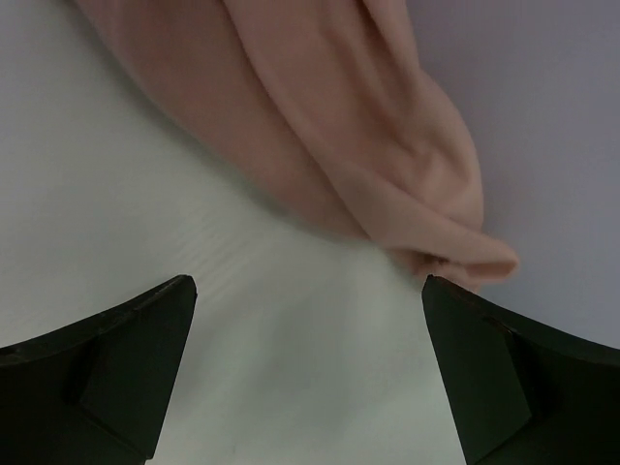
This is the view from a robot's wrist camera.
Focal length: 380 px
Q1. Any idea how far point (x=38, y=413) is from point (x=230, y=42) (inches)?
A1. 7.2 in.

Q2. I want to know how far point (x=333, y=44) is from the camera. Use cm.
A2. 21.0 cm.

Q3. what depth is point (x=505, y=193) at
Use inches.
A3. 8.6 in.

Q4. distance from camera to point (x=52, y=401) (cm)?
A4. 7.0 cm.

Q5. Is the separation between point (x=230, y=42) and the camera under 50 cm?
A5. Yes.

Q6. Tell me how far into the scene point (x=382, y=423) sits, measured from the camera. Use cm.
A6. 20.9 cm.

